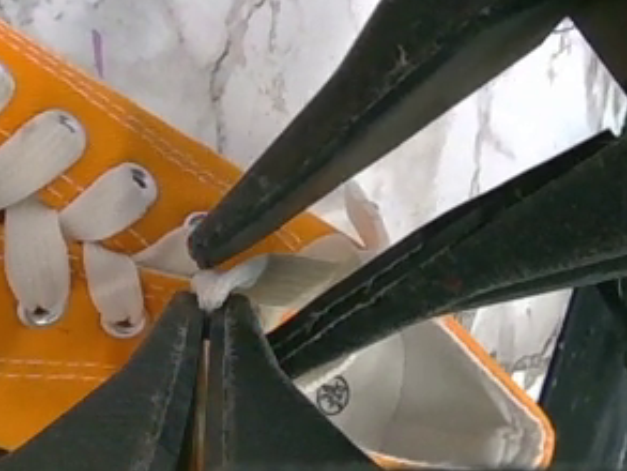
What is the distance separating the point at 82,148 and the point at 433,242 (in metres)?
0.074

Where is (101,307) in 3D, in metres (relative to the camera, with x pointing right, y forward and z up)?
(-0.040, 0.174, -0.013)

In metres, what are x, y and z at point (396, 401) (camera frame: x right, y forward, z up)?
(0.023, 0.271, -0.047)

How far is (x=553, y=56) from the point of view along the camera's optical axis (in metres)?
0.384

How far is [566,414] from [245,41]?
0.718 feet

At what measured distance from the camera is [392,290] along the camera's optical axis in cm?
12.7

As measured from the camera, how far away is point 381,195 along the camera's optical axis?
30.7 cm

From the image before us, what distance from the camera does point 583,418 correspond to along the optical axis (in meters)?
0.400

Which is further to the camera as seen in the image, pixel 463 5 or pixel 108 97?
pixel 108 97

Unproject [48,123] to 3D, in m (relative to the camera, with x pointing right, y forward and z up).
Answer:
(-0.047, 0.161, 0.020)

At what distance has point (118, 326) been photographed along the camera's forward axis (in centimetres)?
18.0

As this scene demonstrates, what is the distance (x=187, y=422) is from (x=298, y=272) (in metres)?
0.080

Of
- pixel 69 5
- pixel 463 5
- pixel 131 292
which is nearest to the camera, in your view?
pixel 463 5

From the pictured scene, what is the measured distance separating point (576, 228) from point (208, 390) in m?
0.047

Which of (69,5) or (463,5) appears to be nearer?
(463,5)

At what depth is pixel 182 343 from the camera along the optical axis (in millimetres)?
117

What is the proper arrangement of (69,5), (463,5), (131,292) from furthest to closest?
(69,5), (131,292), (463,5)

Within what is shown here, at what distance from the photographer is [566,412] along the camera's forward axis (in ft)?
1.283

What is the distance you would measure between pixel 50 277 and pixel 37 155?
0.022m

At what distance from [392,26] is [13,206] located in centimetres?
8.0

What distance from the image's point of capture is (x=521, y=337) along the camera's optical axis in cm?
36.5

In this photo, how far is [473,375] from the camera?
0.244 meters
